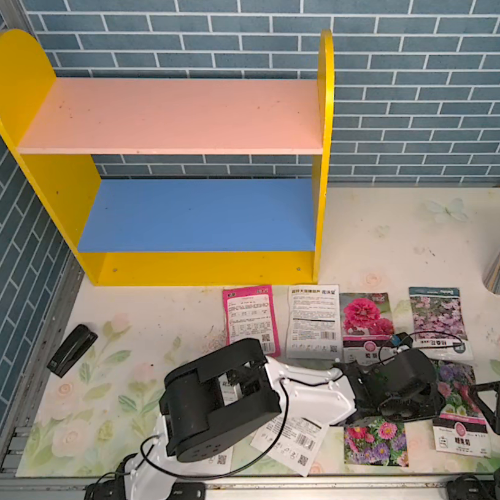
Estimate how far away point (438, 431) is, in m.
0.804
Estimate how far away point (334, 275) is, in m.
1.056
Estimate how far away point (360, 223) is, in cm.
116.4
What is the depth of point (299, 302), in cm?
99.4
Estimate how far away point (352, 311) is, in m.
0.994
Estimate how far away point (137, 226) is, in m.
0.949
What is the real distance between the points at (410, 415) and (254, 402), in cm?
37.8
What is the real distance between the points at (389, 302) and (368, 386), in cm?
33.9
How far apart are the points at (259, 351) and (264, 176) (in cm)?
77.3
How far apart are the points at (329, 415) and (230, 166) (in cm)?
78.6
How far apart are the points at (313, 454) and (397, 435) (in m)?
0.157
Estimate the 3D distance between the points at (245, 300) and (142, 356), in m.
0.239
